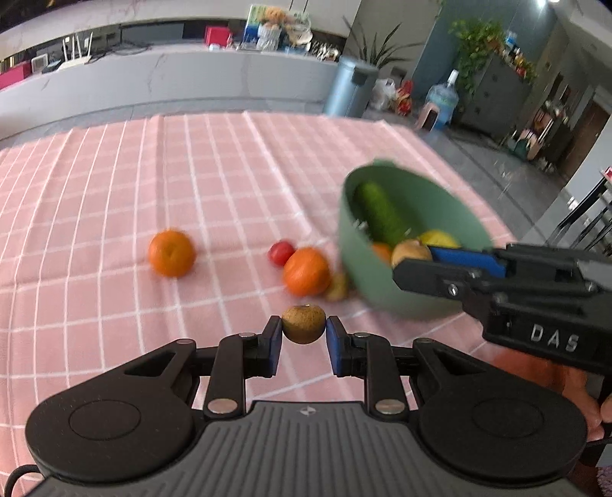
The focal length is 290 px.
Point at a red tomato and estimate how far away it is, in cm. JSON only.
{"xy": [281, 250], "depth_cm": 27.6}
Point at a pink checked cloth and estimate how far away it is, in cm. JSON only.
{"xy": [86, 199], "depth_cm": 27.1}
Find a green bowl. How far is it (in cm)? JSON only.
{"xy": [425, 206], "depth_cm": 35.1}
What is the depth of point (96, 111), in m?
1.119
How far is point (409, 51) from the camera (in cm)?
182.1
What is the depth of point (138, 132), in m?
0.382
